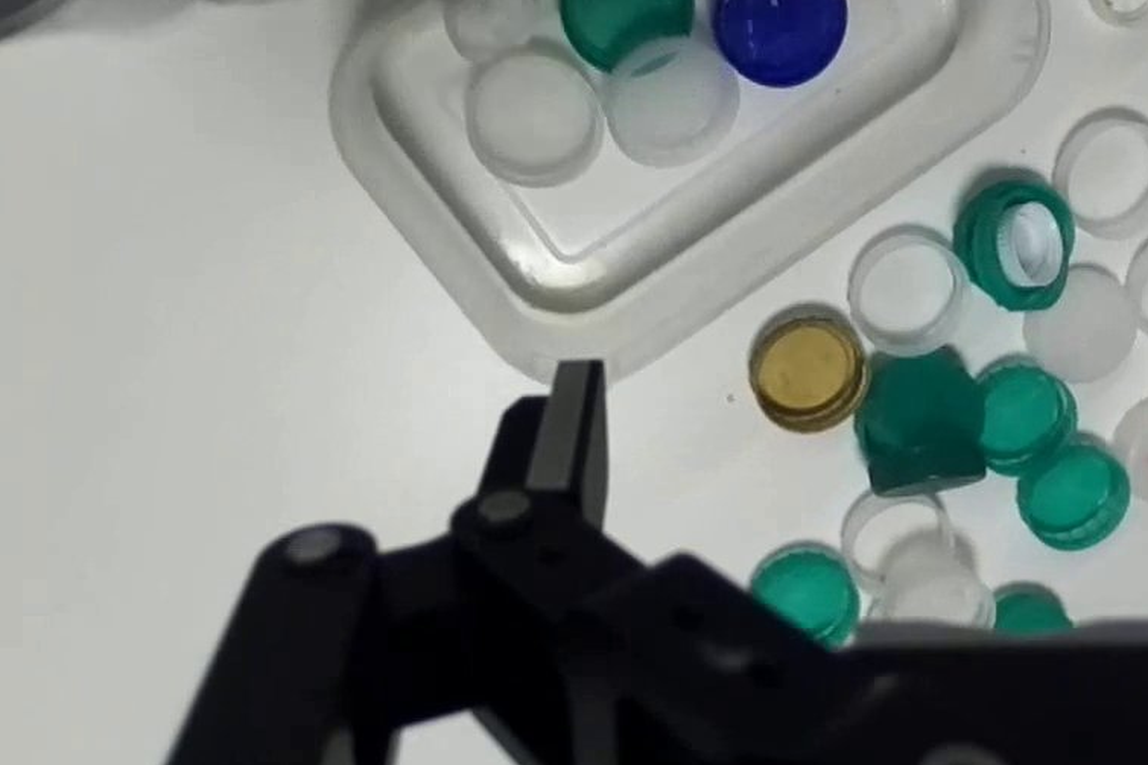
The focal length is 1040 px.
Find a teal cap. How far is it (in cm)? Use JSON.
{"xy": [1025, 394], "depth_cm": 37.0}
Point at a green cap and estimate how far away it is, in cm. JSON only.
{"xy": [1072, 493], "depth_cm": 38.9}
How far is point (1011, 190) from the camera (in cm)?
33.9
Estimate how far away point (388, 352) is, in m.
0.331
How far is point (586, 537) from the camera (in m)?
0.109
